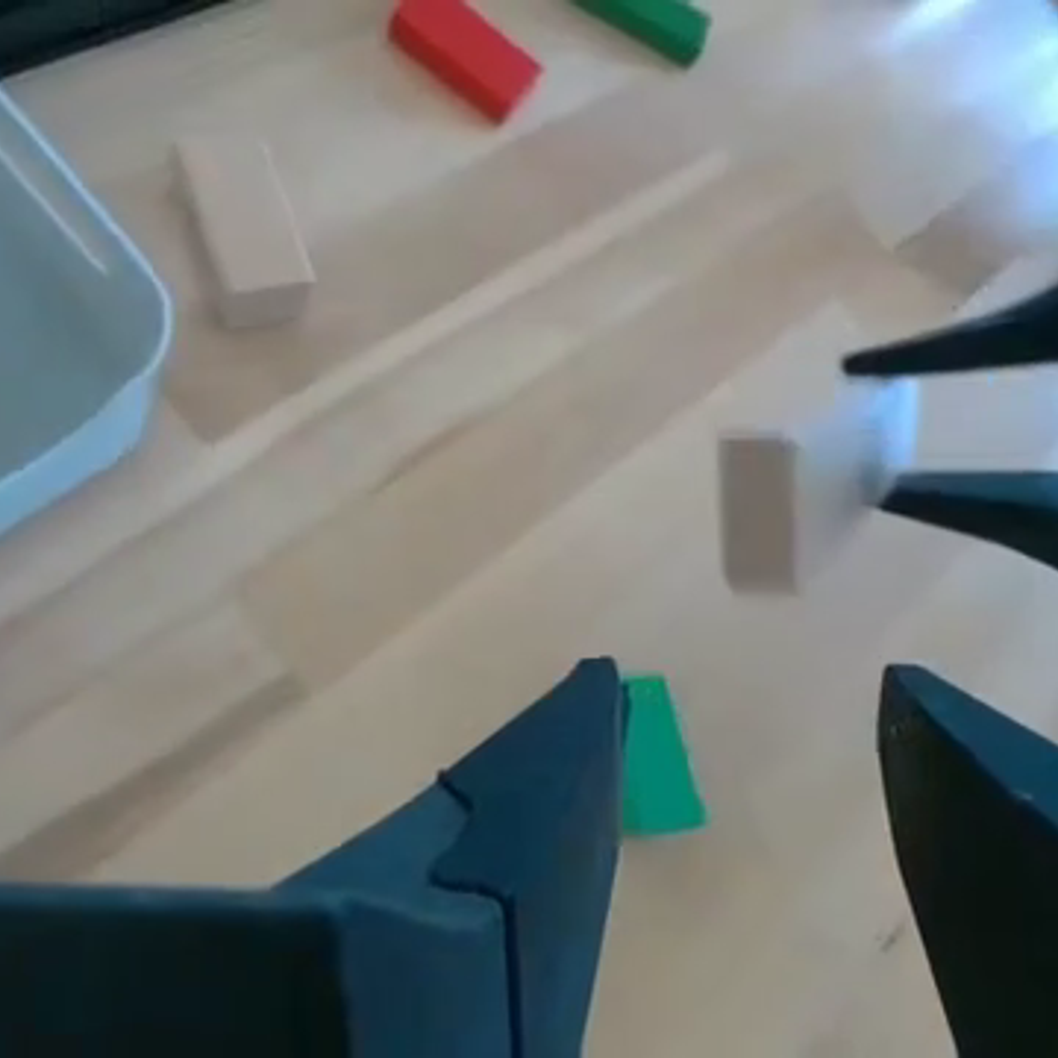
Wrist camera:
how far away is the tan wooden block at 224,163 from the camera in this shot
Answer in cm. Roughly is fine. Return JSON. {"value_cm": 33}
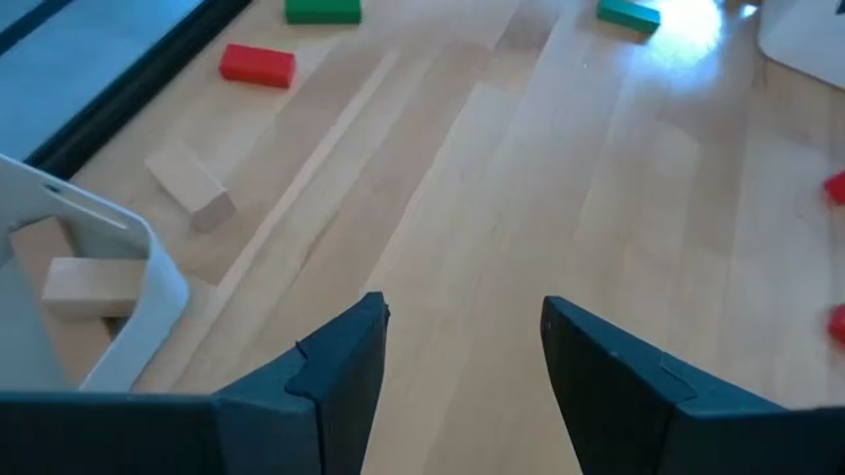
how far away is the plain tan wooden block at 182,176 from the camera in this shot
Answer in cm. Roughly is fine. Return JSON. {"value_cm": 31}
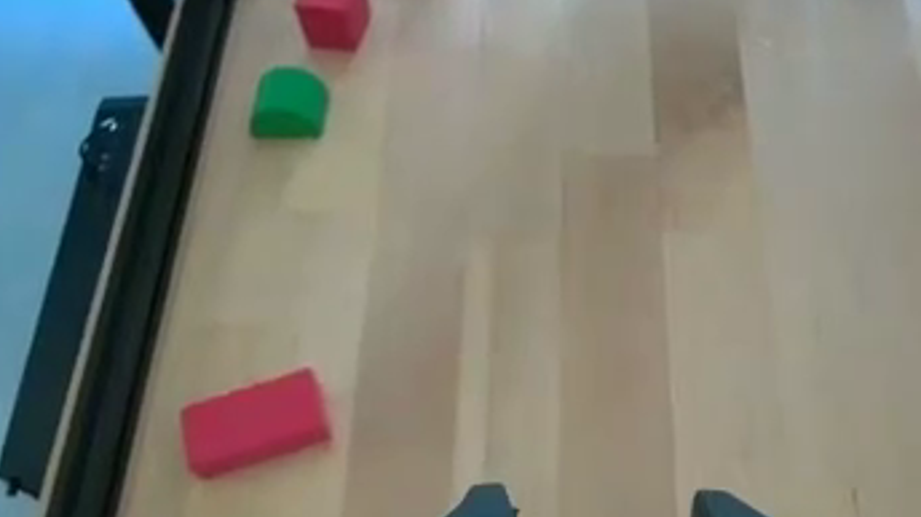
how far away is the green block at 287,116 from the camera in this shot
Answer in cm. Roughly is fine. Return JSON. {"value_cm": 45}
